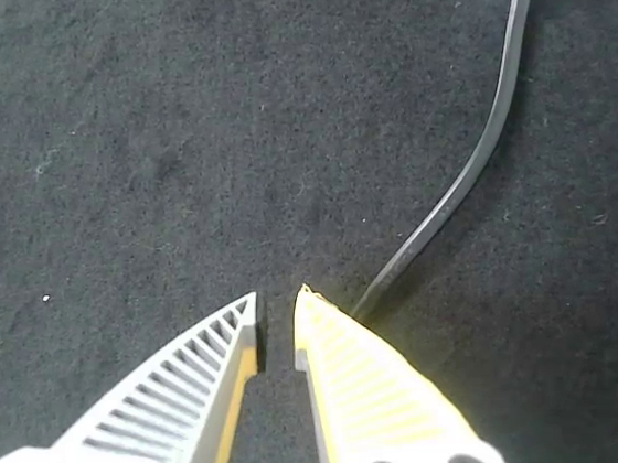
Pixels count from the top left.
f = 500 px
Relative to the camera, is pixel (579,345) nearer than pixel (158,399)? True or false? Answer: false
Is pixel (333,20) or is pixel (423,320) the farther one from the camera? Answer: pixel (333,20)
What's the 3D distance pixel (158,399) to pixel (366,82)? Round it. Answer: approximately 5 in
From the camera's point of view, is pixel (513,18) or pixel (76,162) farther away? Answer: pixel (76,162)
